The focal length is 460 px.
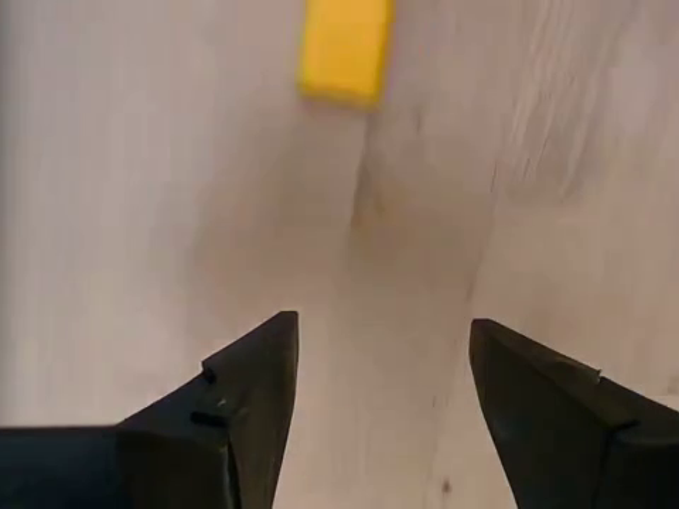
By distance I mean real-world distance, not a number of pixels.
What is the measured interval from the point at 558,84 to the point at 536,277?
0.066m

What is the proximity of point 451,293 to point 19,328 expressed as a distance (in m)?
0.147

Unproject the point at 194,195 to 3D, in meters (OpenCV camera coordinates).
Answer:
(-0.047, -0.019, 0.149)

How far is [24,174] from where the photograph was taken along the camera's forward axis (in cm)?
14.5

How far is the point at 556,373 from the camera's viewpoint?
74 mm

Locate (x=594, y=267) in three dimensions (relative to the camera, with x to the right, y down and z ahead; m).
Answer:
(0.093, 0.005, 0.163)

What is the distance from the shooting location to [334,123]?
0.148 meters

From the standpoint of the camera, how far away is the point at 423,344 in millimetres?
164

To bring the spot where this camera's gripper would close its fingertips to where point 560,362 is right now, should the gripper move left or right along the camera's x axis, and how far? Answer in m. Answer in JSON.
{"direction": "right", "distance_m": 0.025}

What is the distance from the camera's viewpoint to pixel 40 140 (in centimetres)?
14.3

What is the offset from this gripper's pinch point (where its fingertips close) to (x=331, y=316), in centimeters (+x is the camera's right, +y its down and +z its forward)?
(-1.6, 0.1, 5.1)

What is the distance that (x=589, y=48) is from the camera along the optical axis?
147 millimetres

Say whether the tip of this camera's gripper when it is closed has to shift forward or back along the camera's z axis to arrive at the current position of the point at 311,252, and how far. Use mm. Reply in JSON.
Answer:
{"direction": "forward", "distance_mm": 46}

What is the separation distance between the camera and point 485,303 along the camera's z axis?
0.163 metres

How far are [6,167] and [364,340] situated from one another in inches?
5.00

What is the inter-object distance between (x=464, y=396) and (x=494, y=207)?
0.234 ft

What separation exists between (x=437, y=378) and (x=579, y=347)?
0.181ft

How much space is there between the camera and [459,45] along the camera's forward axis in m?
0.145

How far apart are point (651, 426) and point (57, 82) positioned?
0.168m

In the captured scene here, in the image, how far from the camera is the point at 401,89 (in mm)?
147

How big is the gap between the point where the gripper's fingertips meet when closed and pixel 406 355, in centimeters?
5.9

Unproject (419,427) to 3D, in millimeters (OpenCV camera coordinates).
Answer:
(30, 65, 171)
